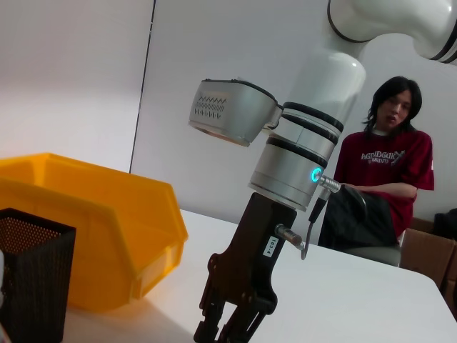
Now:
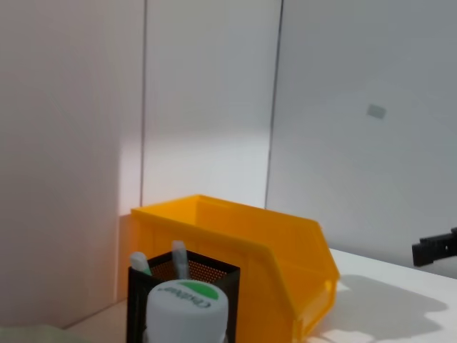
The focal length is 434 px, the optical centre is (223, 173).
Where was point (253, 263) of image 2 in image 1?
[95, 224]
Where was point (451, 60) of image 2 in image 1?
[308, 40]
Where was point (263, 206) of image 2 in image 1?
[128, 170]
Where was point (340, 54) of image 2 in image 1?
[210, 22]
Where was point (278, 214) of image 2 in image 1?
[132, 176]
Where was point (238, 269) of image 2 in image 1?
[74, 229]
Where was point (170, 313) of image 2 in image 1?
out of view
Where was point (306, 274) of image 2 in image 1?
[156, 236]
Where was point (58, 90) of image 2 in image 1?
out of view
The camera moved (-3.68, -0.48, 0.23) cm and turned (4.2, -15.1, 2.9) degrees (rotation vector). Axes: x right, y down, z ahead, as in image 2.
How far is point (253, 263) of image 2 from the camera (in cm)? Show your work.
Match in image 1: (95, 224)
Lens distortion: small
With the camera's turn undone = (95, 224) rotated by (-4.2, 15.1, -2.9) degrees = (216, 257)
Shift in x = 216 − 253 = -37 px
Pixels from centre = 216 − 223 = -7 px
Depth = (focal length × move right − pixels from centre × move ahead) / shift = (434 × (-3.68) − (-7) × 0.23) / (-37) = (-1597.12 − (-1.61)) / (-37) = -1595.51 / (-37) = 43.1 cm
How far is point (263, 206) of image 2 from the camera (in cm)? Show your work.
Match in image 1: (128, 170)
Lens distortion: small
With the camera's turn undone = (128, 170) rotated by (-4.2, 15.1, -2.9) degrees = (245, 204)
Shift in x = 245 − 263 = -18 px
Pixels from centre = 245 − 223 = 22 px
Depth = (focal length × move right − pixels from centre × move ahead) / shift = (434 × (-3.68) − 22 × 0.23) / (-18) = (-1597.12 − 5.06) / (-18) = -1602.18 / (-18) = 89.0 cm
